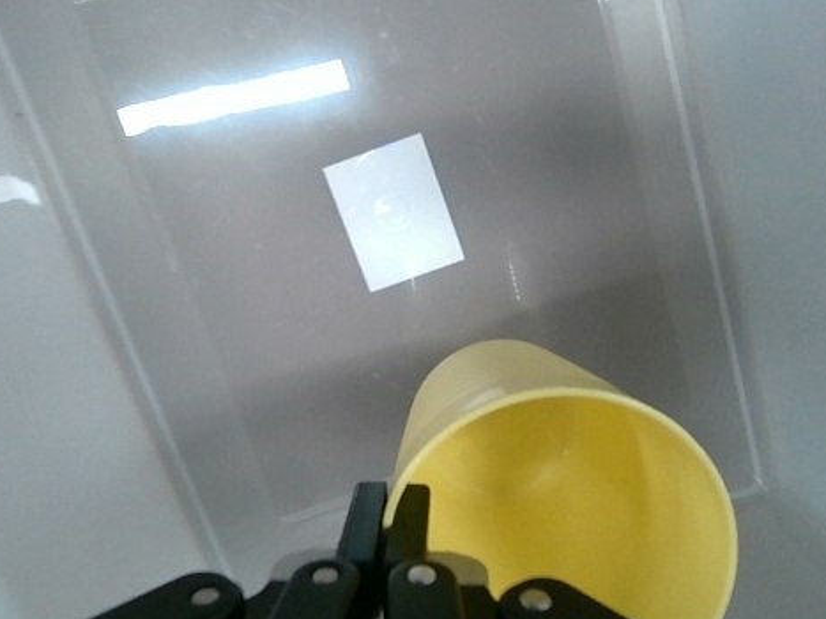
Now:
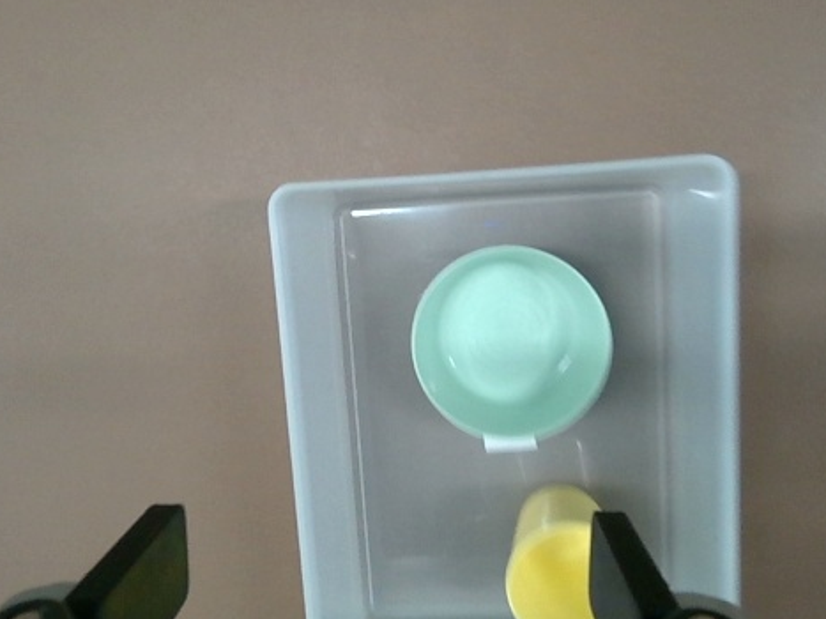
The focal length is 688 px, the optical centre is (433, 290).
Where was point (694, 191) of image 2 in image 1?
out of view
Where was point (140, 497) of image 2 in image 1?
out of view
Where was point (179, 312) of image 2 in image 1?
out of view
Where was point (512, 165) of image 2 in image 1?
out of view
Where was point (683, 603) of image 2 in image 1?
on the gripper
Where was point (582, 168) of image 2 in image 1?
out of view
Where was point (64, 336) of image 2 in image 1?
out of view
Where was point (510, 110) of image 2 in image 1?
out of view
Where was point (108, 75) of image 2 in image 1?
out of view
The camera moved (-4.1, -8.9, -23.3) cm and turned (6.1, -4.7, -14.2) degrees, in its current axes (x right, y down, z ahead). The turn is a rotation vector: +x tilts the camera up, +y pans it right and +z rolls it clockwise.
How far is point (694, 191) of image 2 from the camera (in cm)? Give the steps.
Same point in image 1: out of view, so can't triangulate
Depth by eye ≈ 38.6 cm
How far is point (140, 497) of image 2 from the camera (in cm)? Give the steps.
Same point in image 1: out of view, so can't triangulate
Depth by eye ≈ 50.0 cm
